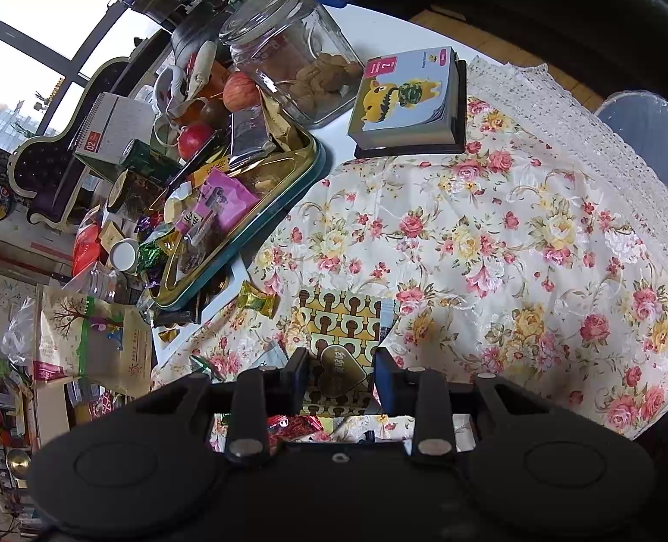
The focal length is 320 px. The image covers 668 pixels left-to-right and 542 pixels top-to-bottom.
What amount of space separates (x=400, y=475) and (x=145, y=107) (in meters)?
0.818

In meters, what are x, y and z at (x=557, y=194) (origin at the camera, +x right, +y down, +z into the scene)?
(0.188, -0.066, 0.219)

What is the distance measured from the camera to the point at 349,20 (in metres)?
0.461

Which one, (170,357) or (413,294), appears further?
(170,357)

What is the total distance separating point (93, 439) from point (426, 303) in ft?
0.814

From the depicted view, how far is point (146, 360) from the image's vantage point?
43.2cm

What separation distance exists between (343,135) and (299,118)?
0.064 metres

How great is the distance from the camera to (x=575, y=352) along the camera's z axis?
7.42 inches

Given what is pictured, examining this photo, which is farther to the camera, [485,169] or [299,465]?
[485,169]

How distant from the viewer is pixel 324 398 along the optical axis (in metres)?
0.138

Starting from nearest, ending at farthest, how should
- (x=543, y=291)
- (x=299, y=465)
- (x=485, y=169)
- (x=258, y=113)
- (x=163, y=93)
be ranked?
(x=299, y=465) → (x=543, y=291) → (x=485, y=169) → (x=258, y=113) → (x=163, y=93)

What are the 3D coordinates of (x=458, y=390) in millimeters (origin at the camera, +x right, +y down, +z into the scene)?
(38, 37, 89)

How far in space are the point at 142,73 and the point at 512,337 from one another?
7.547 feet

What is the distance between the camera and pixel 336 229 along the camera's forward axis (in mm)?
327

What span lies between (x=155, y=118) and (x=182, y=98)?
0.091 metres

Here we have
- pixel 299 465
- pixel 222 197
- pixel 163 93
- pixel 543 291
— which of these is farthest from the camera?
pixel 163 93

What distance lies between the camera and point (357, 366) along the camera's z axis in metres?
0.140

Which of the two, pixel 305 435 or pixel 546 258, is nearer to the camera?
pixel 546 258

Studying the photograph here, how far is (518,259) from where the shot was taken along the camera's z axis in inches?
9.09

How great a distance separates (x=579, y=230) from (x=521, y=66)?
0.617 m

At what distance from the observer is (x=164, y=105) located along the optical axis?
528mm

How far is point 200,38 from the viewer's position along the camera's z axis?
0.740 metres

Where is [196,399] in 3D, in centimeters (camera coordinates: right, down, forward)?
(-3.5, 3.2, 7.1)
